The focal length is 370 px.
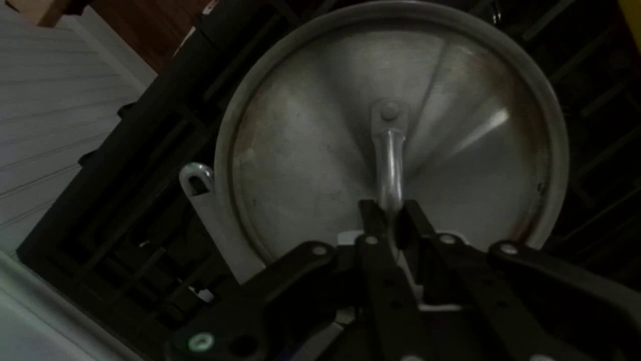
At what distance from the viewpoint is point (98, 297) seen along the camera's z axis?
19.04 inches

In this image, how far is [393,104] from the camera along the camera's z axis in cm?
17.9

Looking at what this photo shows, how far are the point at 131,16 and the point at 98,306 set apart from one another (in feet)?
3.525

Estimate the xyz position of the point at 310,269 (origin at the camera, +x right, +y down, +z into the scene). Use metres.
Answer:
(-0.004, 0.026, 0.110)

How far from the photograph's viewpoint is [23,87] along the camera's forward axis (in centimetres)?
79.0

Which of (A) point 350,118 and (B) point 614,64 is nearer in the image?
(A) point 350,118

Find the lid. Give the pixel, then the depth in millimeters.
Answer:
(310, 151), 193 millimeters

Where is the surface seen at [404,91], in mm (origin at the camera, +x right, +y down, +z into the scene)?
(41, -45, 183)

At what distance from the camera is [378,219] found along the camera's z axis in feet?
0.484

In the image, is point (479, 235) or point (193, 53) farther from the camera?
point (193, 53)

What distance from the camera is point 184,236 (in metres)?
0.477

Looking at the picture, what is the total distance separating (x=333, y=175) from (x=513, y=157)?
9.4 centimetres

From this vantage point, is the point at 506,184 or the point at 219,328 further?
the point at 506,184

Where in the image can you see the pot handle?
[215, 220]

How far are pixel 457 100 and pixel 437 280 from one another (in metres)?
0.100

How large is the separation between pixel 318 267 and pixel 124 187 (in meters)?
0.407

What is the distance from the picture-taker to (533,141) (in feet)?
0.626

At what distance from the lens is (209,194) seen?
29.1cm

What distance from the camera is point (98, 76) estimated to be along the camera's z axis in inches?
39.77
